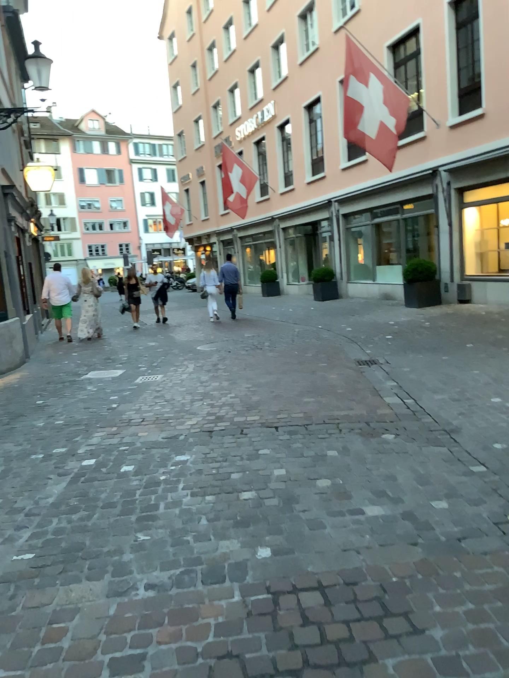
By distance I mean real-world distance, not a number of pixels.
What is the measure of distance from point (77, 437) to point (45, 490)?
1.12m

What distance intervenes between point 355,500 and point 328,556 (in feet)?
1.98

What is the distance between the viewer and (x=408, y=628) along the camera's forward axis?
6.52 feet

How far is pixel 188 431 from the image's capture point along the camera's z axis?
15.1ft

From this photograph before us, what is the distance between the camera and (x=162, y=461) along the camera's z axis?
3.93 meters

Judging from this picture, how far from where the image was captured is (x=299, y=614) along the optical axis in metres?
2.11

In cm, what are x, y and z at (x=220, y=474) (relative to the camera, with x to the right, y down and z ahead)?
(-21, 91, 359)

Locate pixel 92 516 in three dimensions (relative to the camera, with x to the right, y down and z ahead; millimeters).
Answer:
(-888, 1024, 3121)

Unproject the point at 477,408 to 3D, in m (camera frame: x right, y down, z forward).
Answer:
(1.82, 0.62, 4.60)

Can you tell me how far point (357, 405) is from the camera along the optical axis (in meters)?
4.98

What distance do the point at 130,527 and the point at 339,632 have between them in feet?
4.42

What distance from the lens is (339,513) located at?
292 cm

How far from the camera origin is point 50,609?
2285 millimetres

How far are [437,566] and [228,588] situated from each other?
2.89 feet

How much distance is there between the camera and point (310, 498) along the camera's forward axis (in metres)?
3.14

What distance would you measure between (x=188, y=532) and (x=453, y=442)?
200cm

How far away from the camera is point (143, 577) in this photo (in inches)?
96.5
